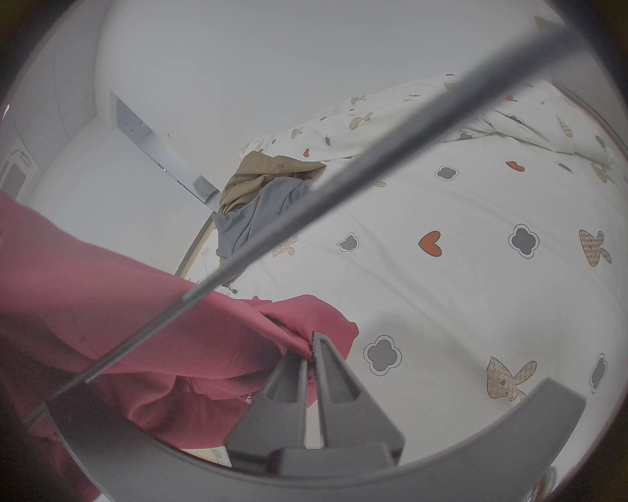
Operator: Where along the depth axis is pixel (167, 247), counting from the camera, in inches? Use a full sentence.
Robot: Looking through the camera, pixel (167, 247) is about 86.7 in away.
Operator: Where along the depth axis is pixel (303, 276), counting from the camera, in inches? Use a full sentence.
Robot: Looking through the camera, pixel (303, 276) is about 12.8 in away.
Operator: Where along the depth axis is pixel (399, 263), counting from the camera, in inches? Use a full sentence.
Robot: Looking through the camera, pixel (399, 263) is about 9.1 in away.
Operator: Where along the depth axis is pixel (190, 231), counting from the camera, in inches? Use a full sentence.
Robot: Looking through the camera, pixel (190, 231) is about 97.1 in away.
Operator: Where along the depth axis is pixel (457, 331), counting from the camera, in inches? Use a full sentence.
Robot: Looking through the camera, pixel (457, 331) is about 5.7 in away.
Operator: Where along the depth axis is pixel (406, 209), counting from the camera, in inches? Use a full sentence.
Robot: Looking through the camera, pixel (406, 209) is about 10.8 in away.
